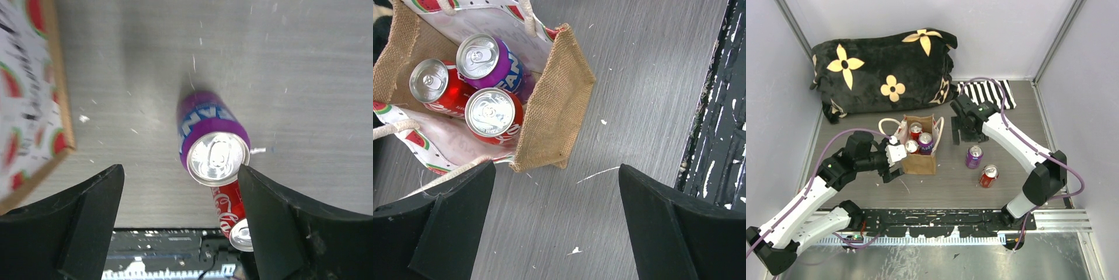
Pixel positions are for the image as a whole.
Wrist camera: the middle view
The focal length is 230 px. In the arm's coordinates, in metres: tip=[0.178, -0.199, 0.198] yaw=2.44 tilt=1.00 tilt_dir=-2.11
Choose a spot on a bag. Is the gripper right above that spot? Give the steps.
Bag: pixel (553, 117)
Going straight down, the gripper lands at: (588, 165)
Offset right in the image ≈ -0.026 m
Offset up in the image ≈ 0.053 m
Image right, in the arm's axes = (cos(yaw), sin(yaw)) = (cos(2.44), sin(2.44)) = (-0.764, 0.645)
Image up, in the arm's axes = (-sin(yaw), cos(yaw)) = (-0.645, -0.764)
Move = offset right * image right + offset up * image up = -0.026 * (-0.764, 0.645) + 0.053 * (-0.645, -0.764) = (-0.014, -0.057) m
Goal = tip + move = (0.178, -0.199) + (-0.014, -0.057) = (0.164, -0.256) m
Distance to move = sqrt((-0.014)^2 + (-0.057)^2) = 0.059 m
Lined up (within 0.02 m)? 0.059 >= 0.02, so no
